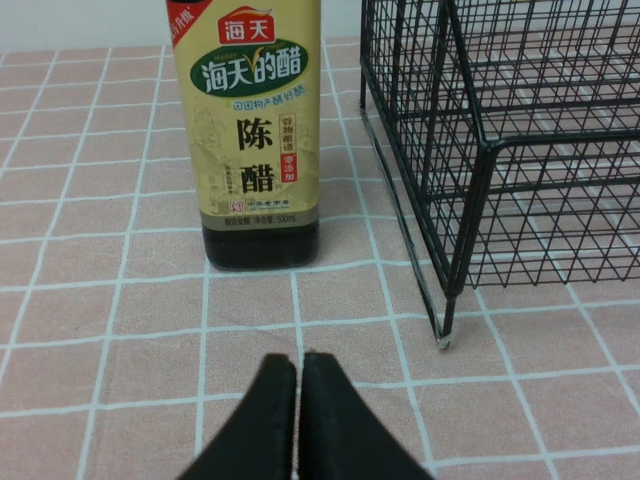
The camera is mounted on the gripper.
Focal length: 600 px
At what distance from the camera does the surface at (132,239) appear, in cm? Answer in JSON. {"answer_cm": 36.1}
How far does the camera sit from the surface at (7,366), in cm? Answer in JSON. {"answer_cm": 28.9}
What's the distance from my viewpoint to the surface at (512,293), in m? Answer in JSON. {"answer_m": 0.331}
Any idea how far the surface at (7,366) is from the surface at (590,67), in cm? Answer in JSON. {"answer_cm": 48.9}
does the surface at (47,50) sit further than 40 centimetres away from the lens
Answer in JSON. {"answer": true}
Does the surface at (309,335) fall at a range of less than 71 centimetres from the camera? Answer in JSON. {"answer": true}
